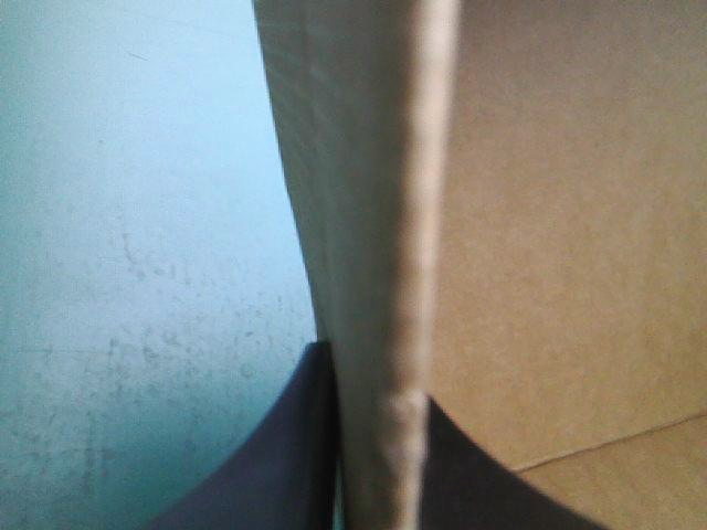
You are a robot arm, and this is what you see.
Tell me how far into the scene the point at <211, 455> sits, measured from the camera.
about 13.0 inches
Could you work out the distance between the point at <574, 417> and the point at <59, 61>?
about 16.1 inches
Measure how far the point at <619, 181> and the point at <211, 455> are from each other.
about 10.7 inches
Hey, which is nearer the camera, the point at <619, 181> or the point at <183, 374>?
the point at <619, 181>
